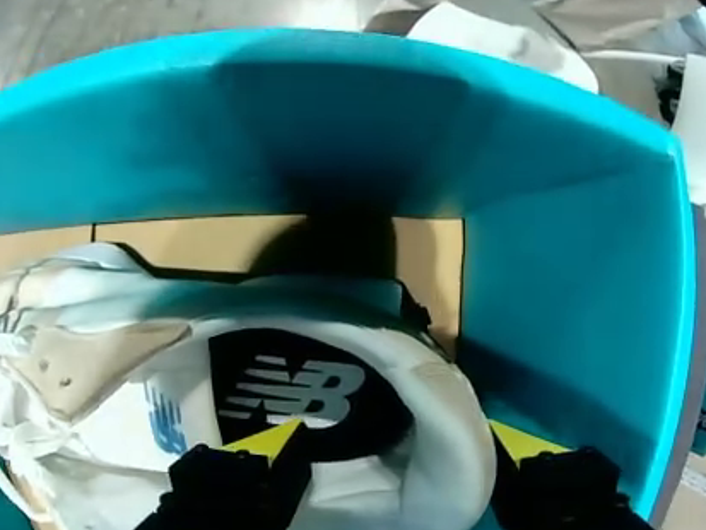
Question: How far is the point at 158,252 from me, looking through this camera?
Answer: 6.8 in

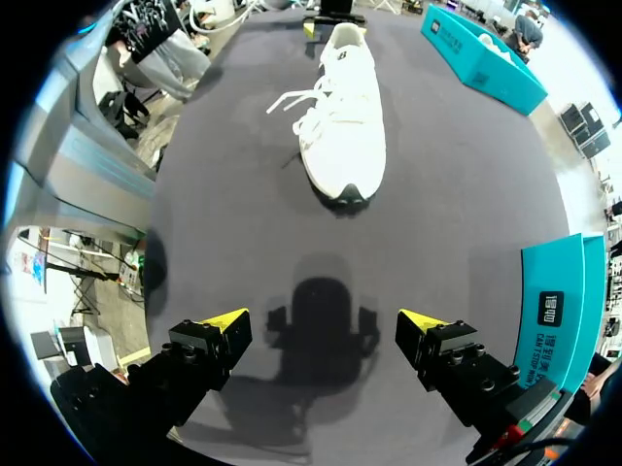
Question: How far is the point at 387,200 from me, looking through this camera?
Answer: 9.8 in

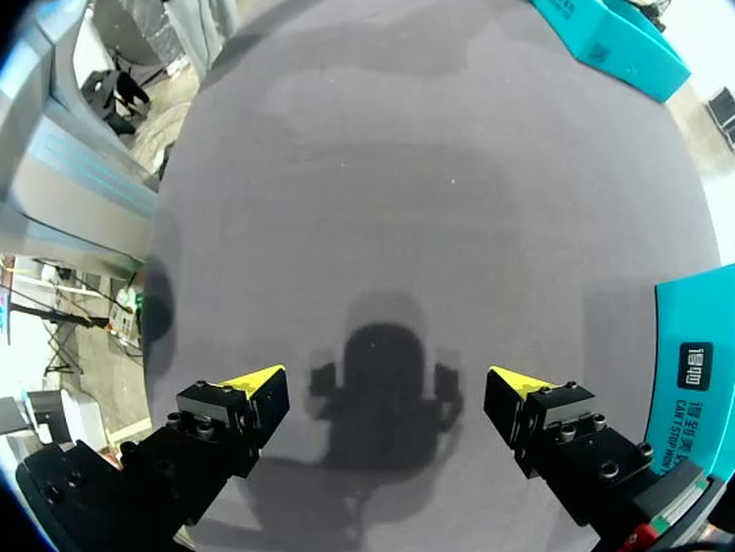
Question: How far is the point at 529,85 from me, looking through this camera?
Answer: 10.4 in

